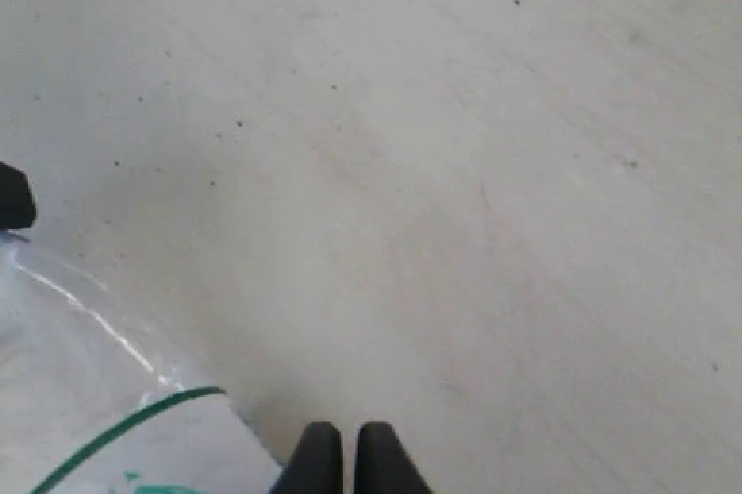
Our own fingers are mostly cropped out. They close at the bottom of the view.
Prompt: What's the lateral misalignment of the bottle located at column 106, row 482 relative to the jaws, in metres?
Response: From here, 0.044 m left.

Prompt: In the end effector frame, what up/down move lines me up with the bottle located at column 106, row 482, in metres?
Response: Around 0.003 m down, I think.

